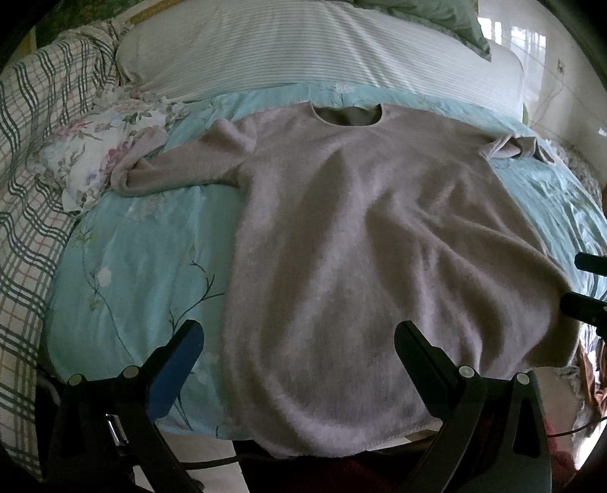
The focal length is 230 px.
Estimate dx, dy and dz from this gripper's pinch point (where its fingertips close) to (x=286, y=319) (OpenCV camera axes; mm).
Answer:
(-10, 22, 70)

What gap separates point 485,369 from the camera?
0.161m

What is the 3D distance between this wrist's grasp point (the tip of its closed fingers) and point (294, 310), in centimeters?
7.6

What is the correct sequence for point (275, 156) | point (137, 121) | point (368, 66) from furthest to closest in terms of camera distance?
point (368, 66), point (137, 121), point (275, 156)

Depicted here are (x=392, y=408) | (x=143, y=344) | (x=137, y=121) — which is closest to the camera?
(x=392, y=408)

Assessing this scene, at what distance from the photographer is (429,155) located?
34.4cm

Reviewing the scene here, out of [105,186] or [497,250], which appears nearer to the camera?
[497,250]

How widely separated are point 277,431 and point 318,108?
55.1 centimetres

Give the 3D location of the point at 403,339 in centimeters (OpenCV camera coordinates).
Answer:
(5.0, 4.0, 10.0)

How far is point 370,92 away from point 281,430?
2.316 feet

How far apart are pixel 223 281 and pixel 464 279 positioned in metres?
0.252

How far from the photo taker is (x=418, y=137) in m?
0.382

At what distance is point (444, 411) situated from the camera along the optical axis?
2.23 inches

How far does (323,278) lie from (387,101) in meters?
0.534

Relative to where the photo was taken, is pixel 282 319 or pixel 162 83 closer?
pixel 282 319

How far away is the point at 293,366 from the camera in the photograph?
17.9 cm

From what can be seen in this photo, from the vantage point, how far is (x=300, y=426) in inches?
6.15

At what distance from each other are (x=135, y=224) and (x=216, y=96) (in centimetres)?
46.1

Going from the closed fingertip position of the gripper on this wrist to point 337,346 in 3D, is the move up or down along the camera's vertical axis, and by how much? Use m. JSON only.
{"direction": "down", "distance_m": 0.041}

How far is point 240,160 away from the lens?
359mm

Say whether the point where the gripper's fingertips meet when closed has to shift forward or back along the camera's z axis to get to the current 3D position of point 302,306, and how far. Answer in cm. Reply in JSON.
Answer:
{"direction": "forward", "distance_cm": 7.5}

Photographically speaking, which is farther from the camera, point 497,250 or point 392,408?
point 497,250

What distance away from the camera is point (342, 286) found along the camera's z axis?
216mm

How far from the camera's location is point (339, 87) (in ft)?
1.635

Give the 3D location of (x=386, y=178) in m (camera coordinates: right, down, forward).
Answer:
(0.125, -0.109, 0.307)

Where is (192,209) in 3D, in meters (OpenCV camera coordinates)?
(-0.148, -0.064, 0.301)

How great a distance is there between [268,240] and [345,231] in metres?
0.085
